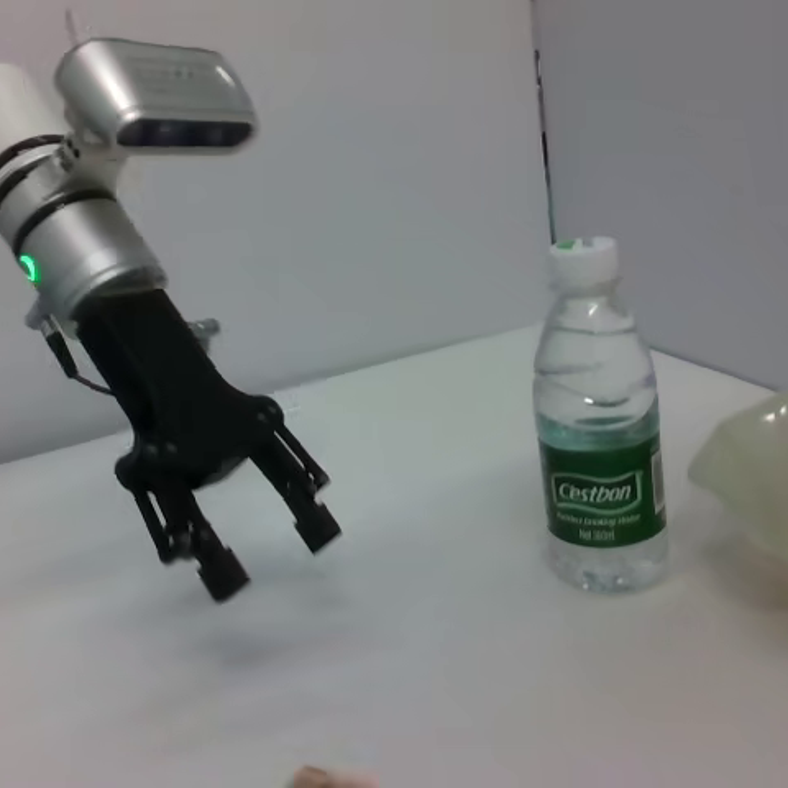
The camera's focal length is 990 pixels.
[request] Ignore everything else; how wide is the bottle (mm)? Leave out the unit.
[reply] 57
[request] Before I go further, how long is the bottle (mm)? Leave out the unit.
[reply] 182
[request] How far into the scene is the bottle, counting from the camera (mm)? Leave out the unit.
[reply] 474
